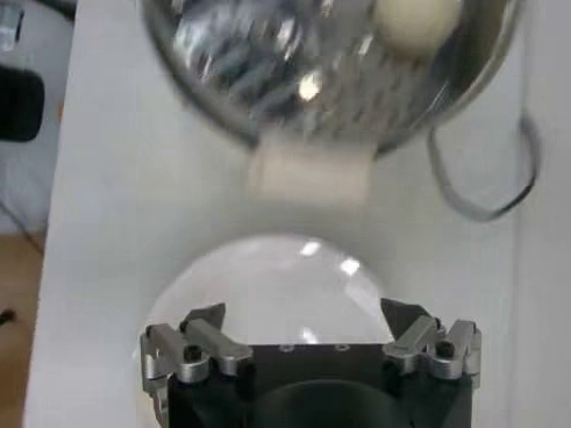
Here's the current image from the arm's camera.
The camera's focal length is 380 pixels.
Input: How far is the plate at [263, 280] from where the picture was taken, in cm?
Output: Somewhere near 45.0 centimetres.
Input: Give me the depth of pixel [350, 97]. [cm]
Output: About 34.0 centimetres.
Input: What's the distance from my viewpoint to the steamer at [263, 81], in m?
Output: The steamer at [263, 81] sits about 0.325 metres away.
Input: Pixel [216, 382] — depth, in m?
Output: 0.144 metres.
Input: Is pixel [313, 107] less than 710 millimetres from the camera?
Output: yes
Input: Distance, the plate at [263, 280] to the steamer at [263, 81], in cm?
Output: 22.7 centimetres or so.
